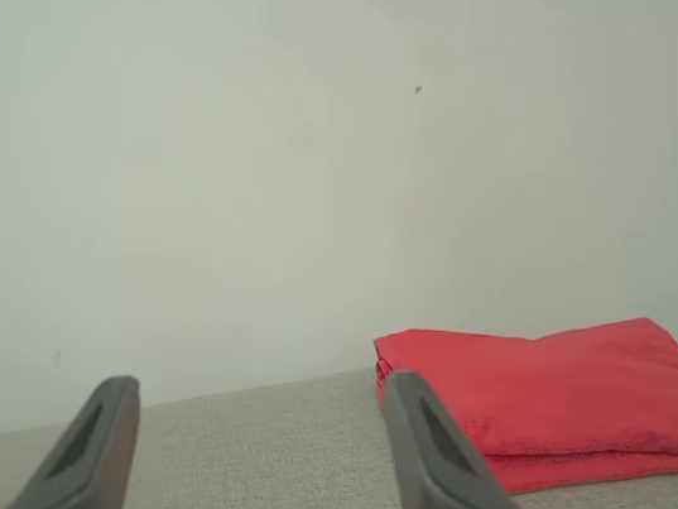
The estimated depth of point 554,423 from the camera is 32.4cm.
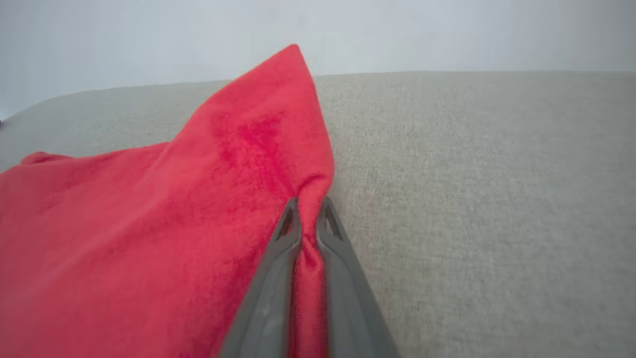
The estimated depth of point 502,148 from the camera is 15.7cm.
